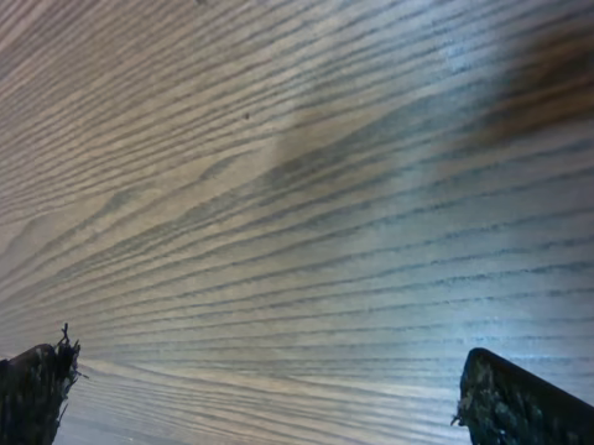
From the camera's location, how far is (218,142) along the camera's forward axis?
17.4cm

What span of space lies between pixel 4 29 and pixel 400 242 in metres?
0.230

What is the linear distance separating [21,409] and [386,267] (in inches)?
5.03

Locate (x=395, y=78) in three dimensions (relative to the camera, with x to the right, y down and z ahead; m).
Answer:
(0.032, -0.048, 0.134)

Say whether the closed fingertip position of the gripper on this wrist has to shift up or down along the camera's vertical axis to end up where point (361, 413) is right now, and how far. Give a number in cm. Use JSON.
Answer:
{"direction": "down", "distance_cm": 6.1}

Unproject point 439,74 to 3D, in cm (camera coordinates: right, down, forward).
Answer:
(4.5, -4.6, 12.9)

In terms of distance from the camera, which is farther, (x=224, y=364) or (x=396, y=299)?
(x=224, y=364)

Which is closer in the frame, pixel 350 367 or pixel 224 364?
pixel 350 367

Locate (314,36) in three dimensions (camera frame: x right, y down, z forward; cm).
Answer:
(0.6, -6.5, 13.9)

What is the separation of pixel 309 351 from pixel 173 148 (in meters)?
0.119

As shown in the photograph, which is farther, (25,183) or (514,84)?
(25,183)

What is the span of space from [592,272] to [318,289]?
0.324 ft

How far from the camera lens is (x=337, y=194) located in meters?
0.160

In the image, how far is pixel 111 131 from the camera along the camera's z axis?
0.648ft

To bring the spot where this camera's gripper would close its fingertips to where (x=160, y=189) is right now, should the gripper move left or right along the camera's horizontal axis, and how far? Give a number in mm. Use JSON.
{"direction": "left", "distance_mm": 63}

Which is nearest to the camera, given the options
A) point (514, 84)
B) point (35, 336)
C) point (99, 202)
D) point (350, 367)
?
point (514, 84)

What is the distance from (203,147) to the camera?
178 millimetres

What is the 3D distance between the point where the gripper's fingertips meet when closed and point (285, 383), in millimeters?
135

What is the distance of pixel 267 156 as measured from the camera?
6.54 inches

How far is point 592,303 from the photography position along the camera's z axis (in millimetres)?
138

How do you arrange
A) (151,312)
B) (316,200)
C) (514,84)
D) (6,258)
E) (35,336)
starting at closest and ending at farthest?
(514,84) < (316,200) < (151,312) < (6,258) < (35,336)

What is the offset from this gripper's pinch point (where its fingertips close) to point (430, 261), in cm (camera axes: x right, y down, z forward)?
(5.7, -2.0, 6.0)

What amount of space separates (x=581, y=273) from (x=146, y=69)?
0.604 feet

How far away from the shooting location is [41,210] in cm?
25.4

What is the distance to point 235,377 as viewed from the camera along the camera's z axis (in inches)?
9.24

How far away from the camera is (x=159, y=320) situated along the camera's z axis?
0.245 metres

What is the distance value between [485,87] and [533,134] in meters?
0.020
